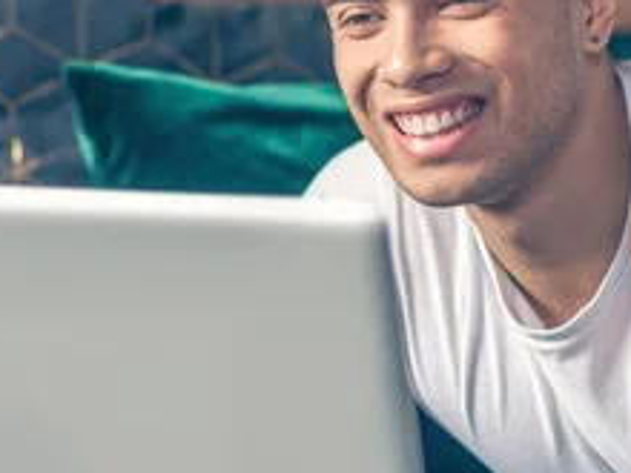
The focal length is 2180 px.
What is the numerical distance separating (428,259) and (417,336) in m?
0.07

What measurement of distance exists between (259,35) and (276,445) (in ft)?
4.54

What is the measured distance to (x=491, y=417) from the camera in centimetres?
196

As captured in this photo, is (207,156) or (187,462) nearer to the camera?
(187,462)

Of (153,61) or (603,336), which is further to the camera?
(153,61)

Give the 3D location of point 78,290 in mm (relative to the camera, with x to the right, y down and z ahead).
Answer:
(-130, 30, 1208)

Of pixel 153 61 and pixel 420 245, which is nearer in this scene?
pixel 420 245

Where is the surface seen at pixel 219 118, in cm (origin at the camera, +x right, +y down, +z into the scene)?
(-10, -12, 228)

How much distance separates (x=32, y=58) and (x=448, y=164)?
2.73 feet

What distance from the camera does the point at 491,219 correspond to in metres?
1.86

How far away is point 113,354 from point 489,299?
0.78 meters

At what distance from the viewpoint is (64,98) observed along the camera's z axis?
8.03 feet

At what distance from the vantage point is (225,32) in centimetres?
254

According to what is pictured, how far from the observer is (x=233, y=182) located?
226 centimetres

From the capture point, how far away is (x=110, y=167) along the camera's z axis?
7.49 feet

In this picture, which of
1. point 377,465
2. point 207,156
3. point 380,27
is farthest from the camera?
point 207,156

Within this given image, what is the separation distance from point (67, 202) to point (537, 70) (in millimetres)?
676

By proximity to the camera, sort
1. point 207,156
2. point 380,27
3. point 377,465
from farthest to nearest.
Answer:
1. point 207,156
2. point 380,27
3. point 377,465

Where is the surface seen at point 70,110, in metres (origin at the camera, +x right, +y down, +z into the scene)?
(-0.27, -0.14, 2.45)

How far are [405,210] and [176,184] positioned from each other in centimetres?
34

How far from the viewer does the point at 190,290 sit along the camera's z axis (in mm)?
1185

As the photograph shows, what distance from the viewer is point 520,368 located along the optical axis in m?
1.93

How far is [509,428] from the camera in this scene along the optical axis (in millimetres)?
1944
